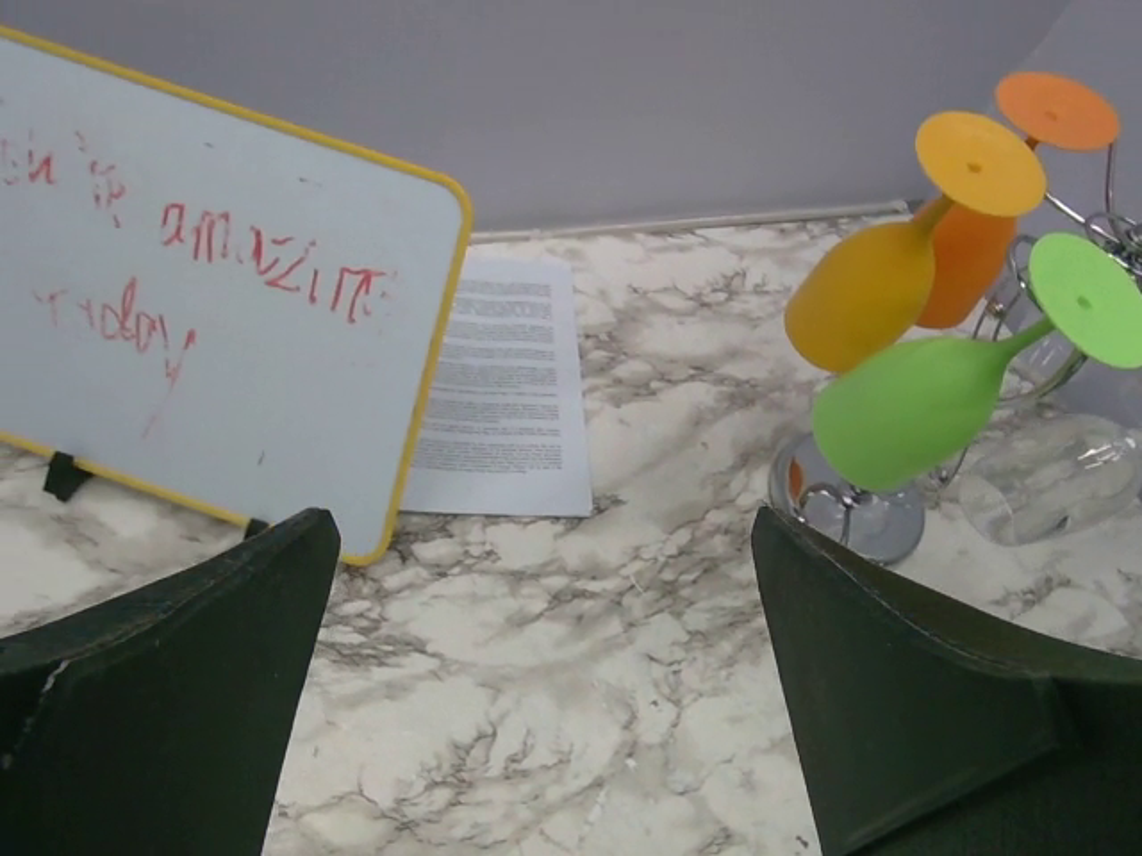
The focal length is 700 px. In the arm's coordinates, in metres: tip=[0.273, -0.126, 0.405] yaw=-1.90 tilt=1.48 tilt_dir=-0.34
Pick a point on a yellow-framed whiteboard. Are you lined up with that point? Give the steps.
Yellow-framed whiteboard: pixel (227, 277)
Spot straight below the gripper: (454, 791)
Error right in the picture ≈ -0.186 m
Error up in the picture ≈ 0.279 m
Picture right, in the arm's axes = (cos(yaw), sin(yaw)) = (cos(-1.90), sin(-1.90)) = (-0.323, -0.946)
Picture up, in the arm's axes = (-sin(yaw), cos(yaw)) = (0.946, -0.323)
Move = error right × picture right + error up × picture up = -0.186 × (-0.323, -0.946) + 0.279 × (0.946, -0.323) = (0.324, 0.086) m
Target = tip + move = (0.273, -0.126) + (0.324, 0.086) = (0.597, -0.040) m
Distance to move = √(0.324² + 0.086²) = 0.335 m
Lined up (within 0.02 m)? 0.335 ≥ 0.02, so no
